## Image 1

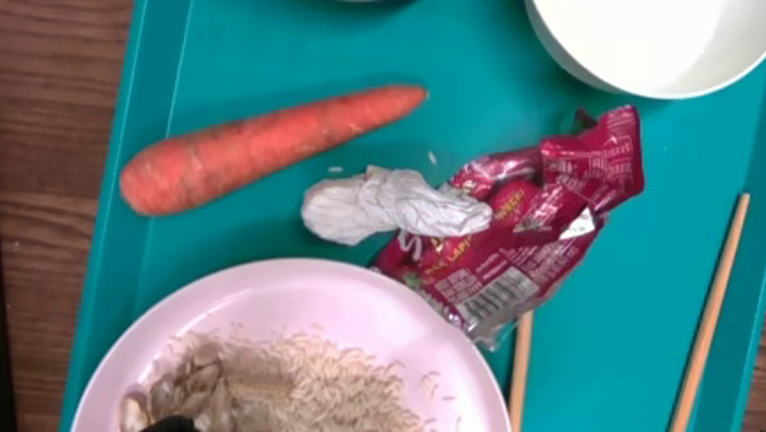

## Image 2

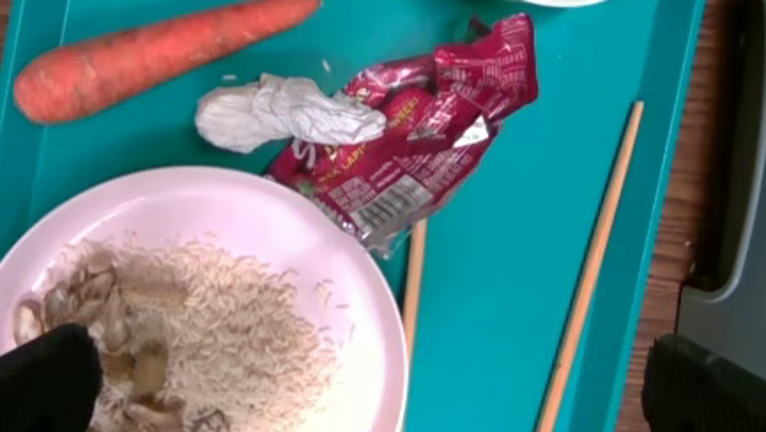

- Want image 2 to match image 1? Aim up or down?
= up
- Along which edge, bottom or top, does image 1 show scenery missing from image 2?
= top
